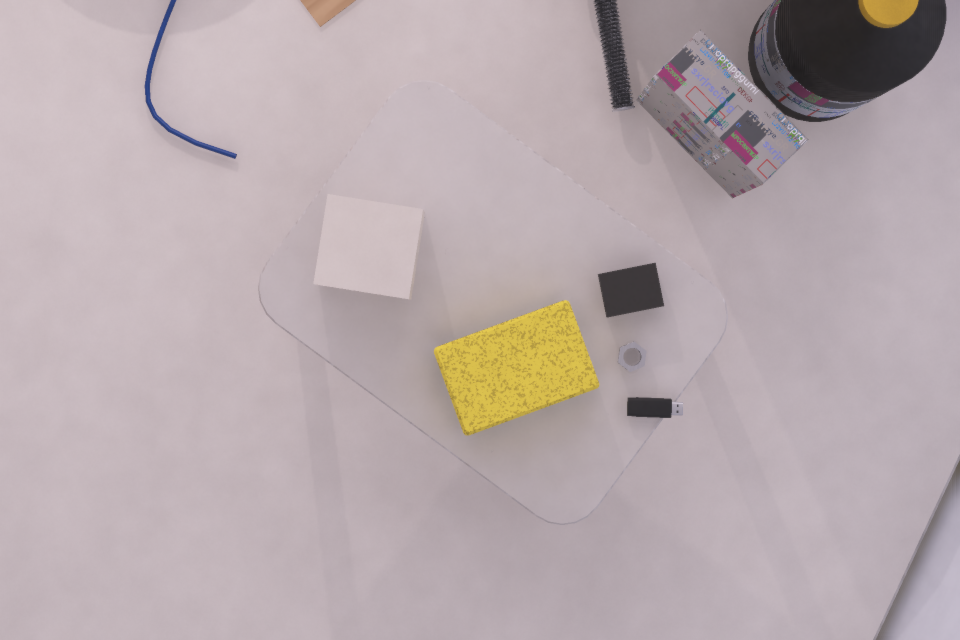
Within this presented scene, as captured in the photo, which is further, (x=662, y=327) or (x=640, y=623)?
(x=640, y=623)

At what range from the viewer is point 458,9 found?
5.551ft

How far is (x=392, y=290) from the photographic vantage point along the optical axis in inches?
59.78

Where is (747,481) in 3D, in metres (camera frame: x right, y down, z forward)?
(0.175, 0.106, 1.693)

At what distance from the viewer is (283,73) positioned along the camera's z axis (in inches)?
66.61

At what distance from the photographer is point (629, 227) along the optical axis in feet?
5.150

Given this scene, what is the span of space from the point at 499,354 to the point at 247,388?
0.228 meters

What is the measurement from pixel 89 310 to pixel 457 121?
0.965ft

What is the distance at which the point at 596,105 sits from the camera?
1.692 m

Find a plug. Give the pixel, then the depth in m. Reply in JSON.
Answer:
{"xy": [653, 407], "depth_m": 1.563}

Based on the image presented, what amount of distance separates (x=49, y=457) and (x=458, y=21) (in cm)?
39.1

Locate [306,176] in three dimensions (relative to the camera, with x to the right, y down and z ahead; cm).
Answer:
(-11.3, -9.4, 169.2)

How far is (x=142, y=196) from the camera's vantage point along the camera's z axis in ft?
5.552

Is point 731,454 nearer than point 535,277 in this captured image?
No

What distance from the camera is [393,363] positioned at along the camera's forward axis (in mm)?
1570

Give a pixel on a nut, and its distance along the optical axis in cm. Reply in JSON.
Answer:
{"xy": [639, 363], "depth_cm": 156.1}

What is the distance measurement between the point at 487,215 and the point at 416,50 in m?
0.173

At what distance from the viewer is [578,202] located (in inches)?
61.80
